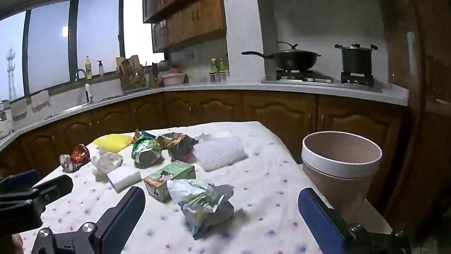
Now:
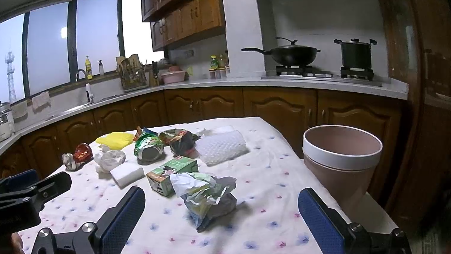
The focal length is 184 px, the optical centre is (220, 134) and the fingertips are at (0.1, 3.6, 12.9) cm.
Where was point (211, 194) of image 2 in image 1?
[208, 202]
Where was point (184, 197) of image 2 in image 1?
[181, 204]
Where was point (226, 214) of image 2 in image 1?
[224, 221]
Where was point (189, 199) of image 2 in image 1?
[185, 207]
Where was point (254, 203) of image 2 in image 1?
[252, 210]
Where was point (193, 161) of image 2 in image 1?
[191, 167]
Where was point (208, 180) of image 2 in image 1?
[206, 187]
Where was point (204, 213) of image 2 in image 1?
[201, 220]
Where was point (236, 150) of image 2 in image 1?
[235, 156]
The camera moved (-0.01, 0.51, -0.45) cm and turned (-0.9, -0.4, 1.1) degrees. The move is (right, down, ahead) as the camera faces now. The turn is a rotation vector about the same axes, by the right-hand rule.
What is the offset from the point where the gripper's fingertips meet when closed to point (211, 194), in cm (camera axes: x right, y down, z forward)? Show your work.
Match in image 1: (208, 202)
Lens distortion: small
With the camera's turn undone = (208, 202) rotated by (0.9, 0.4, -1.1) degrees = (211, 199)
Shift in y = 199 - 194 = 5 px, too small to triangulate
Depth by eye ≈ 20.8 cm
Right of the camera ≈ -1.0 cm
Down from the camera ≈ 7.0 cm
Offset = (right, down, depth) - fingertips = (-1.0, 7.0, 20.8) - (0.1, 3.6, 12.9) = (-1.1, 3.4, 7.9) cm
Between the fingers? no
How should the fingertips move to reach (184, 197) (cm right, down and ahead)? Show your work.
Match in image 1: (181, 204)
Lens distortion: small
With the camera's turn undone = (181, 204) rotated by (0.9, 0.4, -1.1) degrees = (184, 201)
Shift in y = 201 - 197 = 4 px, too small to triangulate
Depth by eye ≈ 21.3 cm
Right of the camera ≈ -4.4 cm
Down from the camera ≈ 7.7 cm
Offset = (right, down, depth) - fingertips = (-4.4, 7.7, 21.3) - (0.1, 3.6, 12.9) = (-4.5, 4.1, 8.4) cm
Between the fingers? no
